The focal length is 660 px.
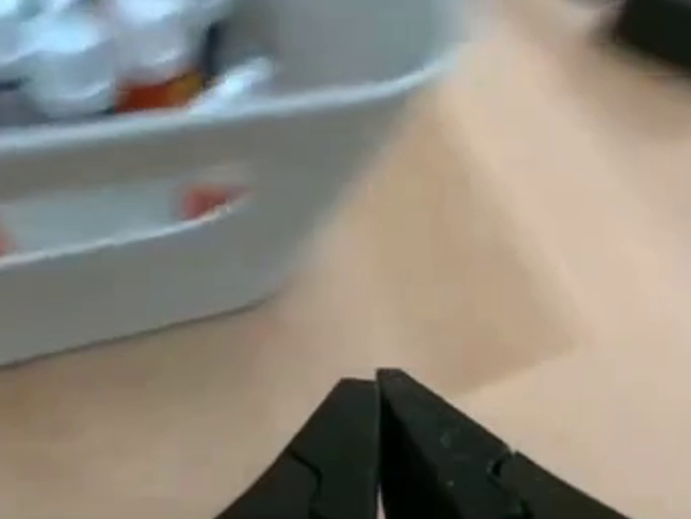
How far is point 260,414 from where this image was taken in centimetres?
15.1

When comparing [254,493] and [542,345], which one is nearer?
[254,493]

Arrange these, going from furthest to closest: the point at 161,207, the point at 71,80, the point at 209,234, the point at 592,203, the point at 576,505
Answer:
the point at 592,203 → the point at 161,207 → the point at 71,80 → the point at 209,234 → the point at 576,505

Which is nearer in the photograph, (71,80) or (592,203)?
(71,80)

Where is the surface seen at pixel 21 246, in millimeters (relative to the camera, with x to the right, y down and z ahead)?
(-77, -3, 152)

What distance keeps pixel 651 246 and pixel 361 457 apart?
0.165 metres

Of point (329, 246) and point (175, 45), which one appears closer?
point (175, 45)

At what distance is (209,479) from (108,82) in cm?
9.1

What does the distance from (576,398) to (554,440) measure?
0.014 metres

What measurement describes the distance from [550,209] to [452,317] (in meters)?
0.053

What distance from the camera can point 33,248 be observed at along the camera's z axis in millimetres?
153

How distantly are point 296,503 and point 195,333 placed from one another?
0.326 ft

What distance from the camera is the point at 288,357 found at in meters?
0.159

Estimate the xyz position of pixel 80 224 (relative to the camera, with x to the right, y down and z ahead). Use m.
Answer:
(-0.065, -0.009, 0.159)

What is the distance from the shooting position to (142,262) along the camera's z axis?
117 millimetres

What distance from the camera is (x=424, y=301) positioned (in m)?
0.177

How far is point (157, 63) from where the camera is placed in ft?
0.482

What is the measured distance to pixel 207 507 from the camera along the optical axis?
5.43 inches

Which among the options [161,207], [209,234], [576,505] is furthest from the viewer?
[161,207]

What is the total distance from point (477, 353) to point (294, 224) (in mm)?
73

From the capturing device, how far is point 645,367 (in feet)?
0.605

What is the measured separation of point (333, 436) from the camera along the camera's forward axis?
77 mm

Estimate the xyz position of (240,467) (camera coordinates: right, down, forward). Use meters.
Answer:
(-0.024, 0.046, 0.144)
